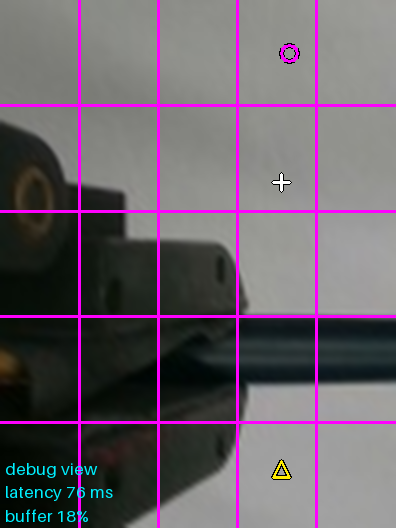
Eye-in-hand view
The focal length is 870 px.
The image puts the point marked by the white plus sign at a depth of 184 mm.
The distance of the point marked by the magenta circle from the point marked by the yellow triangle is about 88 mm.
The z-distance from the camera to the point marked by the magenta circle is 184 mm.
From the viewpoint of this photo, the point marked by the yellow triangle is 183 mm away.
